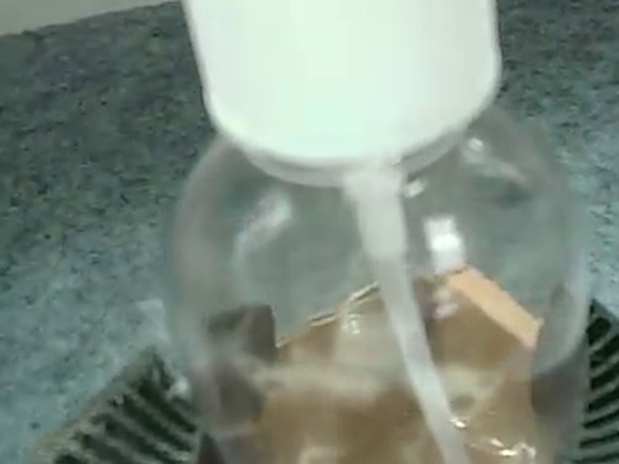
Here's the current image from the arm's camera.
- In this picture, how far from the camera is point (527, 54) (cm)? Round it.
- About 24 cm.
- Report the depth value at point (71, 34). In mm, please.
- About 264 mm from the camera.
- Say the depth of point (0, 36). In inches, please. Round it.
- Around 11 in.
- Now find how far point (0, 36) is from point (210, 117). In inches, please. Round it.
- Somewhere around 4 in.
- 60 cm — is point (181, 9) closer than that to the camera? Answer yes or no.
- Yes
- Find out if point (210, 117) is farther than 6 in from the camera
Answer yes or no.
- Yes
